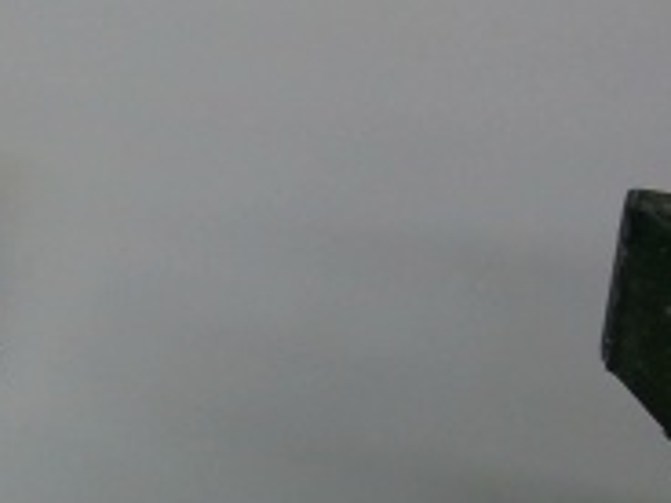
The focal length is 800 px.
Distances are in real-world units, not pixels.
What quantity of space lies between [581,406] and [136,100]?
12.8cm

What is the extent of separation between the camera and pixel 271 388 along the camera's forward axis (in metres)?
0.141

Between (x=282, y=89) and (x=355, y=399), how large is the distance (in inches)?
3.40

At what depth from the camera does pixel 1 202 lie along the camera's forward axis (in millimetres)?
181

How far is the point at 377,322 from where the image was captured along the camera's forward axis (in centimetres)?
14.6

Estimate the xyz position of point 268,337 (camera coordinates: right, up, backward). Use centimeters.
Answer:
(-1.3, -1.6, -14.7)

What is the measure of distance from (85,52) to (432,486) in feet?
0.506

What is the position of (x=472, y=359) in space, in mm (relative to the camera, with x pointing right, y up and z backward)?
(22, -18, -140)

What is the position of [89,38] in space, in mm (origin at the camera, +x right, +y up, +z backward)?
(-72, 62, -222)

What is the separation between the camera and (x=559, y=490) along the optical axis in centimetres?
12.4

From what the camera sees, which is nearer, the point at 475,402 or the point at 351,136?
the point at 475,402

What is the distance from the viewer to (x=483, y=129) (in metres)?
0.174

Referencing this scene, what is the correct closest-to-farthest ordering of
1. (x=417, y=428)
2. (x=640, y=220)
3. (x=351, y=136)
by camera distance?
(x=640, y=220) < (x=417, y=428) < (x=351, y=136)

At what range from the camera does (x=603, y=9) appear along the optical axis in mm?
195

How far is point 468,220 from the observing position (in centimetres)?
15.9

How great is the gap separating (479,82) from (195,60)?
7.4 cm

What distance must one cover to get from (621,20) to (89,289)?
0.137 meters

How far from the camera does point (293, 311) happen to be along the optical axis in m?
0.150

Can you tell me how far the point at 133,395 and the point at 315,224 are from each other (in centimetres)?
5.0

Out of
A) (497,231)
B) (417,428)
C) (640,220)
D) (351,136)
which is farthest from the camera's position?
(351,136)

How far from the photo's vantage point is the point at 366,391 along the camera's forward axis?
0.138m

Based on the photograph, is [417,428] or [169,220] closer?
[417,428]

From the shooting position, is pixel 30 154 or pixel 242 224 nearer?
pixel 242 224
